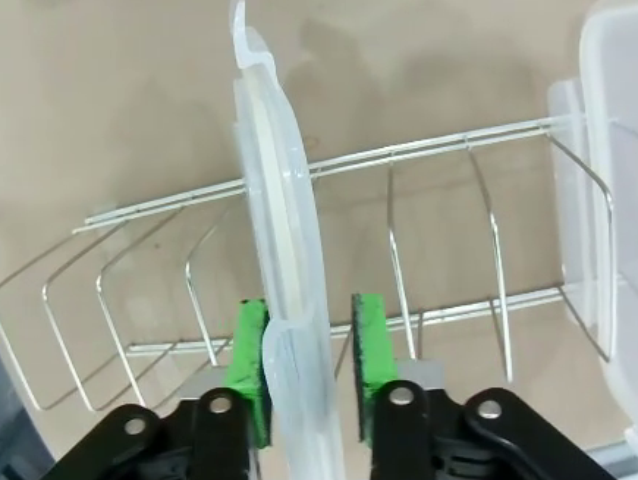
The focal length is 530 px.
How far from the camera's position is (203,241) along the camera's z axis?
0.295m

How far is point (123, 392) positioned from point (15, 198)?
151 millimetres

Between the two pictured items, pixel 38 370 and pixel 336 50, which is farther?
pixel 38 370

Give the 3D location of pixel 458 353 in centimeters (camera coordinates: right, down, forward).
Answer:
(7.8, 6.3, 28.8)

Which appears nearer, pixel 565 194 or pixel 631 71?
pixel 631 71

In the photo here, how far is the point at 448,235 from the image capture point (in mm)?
268

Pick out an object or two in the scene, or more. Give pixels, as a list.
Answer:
- clear lid (272, 245)

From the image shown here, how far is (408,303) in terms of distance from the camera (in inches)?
11.20

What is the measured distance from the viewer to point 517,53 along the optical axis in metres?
0.233

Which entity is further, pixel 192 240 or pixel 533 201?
pixel 192 240

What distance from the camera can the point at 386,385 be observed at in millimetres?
110

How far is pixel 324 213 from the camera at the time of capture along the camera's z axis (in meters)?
0.276

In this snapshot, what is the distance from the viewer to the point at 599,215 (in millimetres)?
223

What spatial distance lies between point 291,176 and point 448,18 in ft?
0.550

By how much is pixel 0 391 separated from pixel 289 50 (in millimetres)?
1938

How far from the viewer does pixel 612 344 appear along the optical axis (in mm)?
233

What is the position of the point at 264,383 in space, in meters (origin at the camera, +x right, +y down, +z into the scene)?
(-0.012, 0.033, 0.119)

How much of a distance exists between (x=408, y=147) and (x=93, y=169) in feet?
0.596
